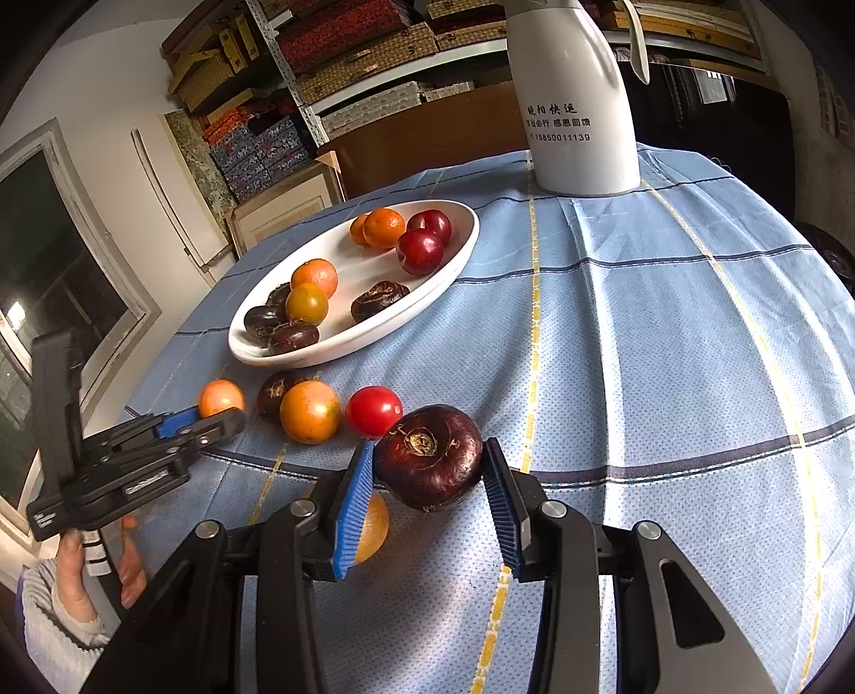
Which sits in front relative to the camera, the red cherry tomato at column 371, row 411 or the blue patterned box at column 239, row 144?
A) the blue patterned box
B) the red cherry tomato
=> B)
